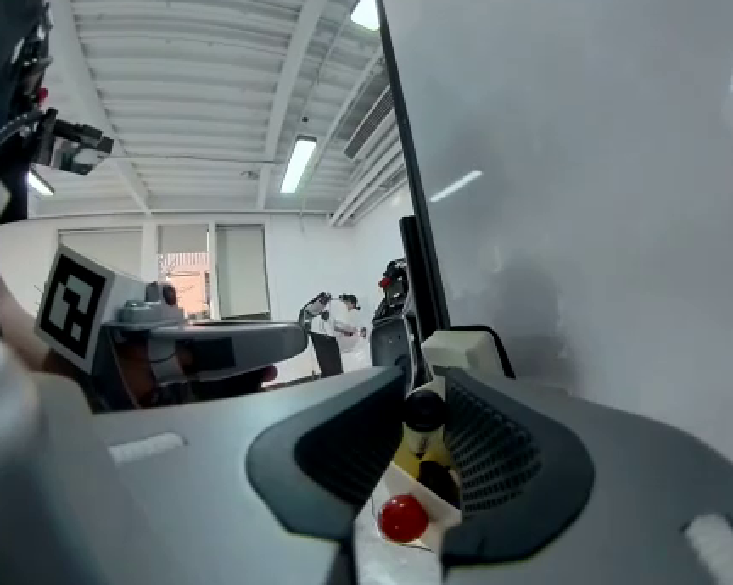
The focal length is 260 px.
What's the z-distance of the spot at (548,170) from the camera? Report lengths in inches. Roughly 5 in
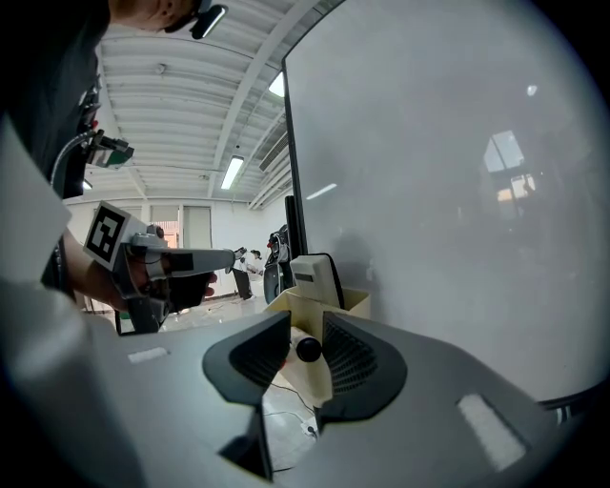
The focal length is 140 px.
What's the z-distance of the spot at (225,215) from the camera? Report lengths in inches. Roughly 148 in
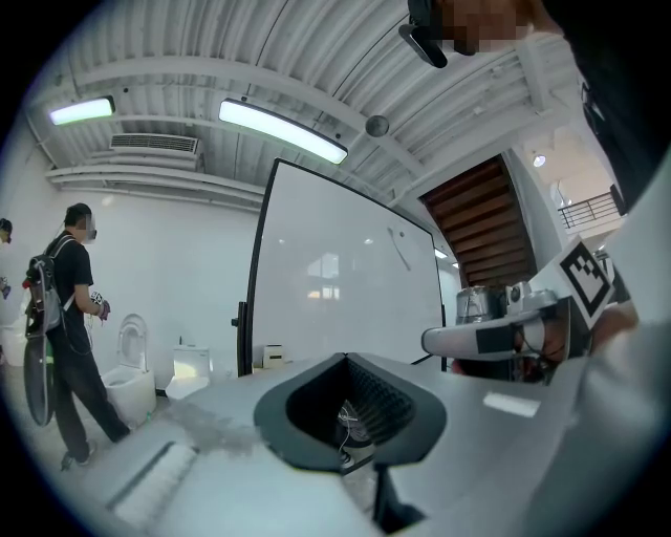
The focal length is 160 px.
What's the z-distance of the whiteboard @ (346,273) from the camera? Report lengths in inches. Roughly 23 in
